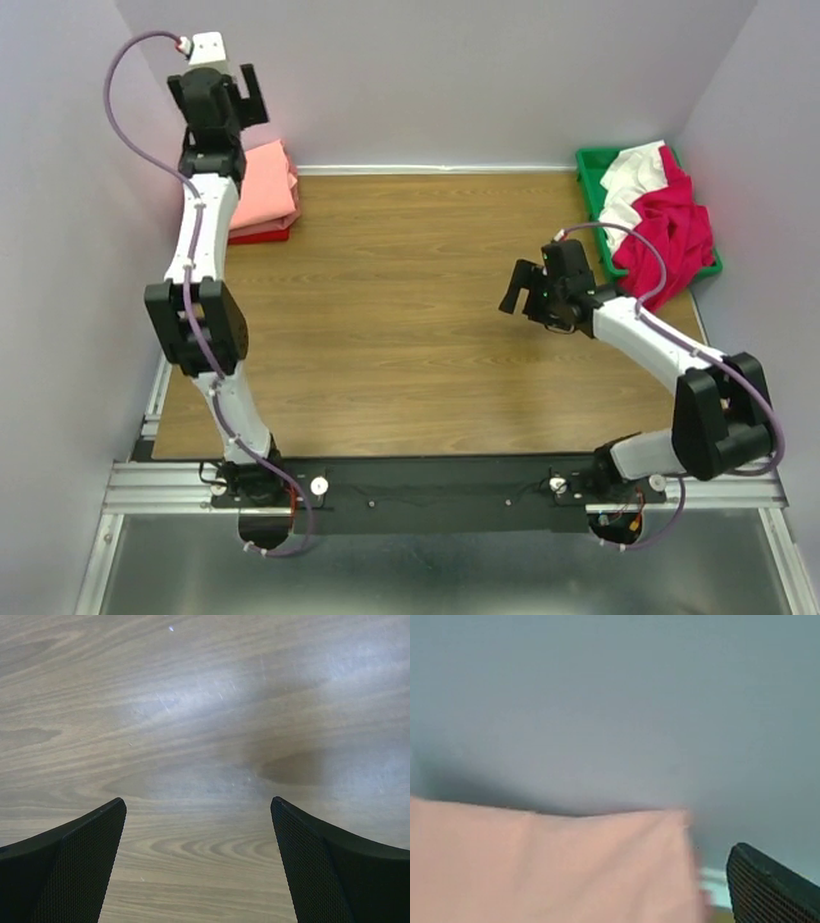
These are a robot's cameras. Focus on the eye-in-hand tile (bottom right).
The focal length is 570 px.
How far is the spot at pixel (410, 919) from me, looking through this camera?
41.9 cm
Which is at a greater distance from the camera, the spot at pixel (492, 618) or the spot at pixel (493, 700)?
the spot at pixel (493, 700)
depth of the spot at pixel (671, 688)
33.3 cm
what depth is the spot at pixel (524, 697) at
37.2 cm
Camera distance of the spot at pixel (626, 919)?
41.6 cm
